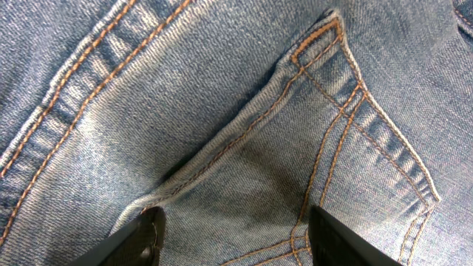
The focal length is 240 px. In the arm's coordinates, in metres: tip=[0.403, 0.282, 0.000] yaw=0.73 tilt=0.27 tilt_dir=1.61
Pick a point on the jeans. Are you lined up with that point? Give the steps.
Jeans: pixel (233, 111)
Spot straight below the gripper: (229, 200)
Offset right in the picture ≈ 0.002 m
Offset up in the picture ≈ 0.041 m
Picture right, in the arm's axes = (cos(yaw), sin(yaw)) = (cos(0.73), sin(0.73)) = (0.745, 0.667)
Picture up, in the arm's axes = (-sin(yaw), cos(yaw)) = (-0.667, 0.745)
Move = offset right × picture right + offset up × picture up = 0.002 × (0.745, 0.667) + 0.041 × (-0.667, 0.745) = (-0.026, 0.032) m
Goal = tip + move = (0.403, 0.282) + (-0.026, 0.032) = (0.377, 0.314) m
Length of the move = √((-0.026)² + 0.032²) = 0.041 m
Lined up (within 0.02 m)? 0.041 ≥ 0.02, so no
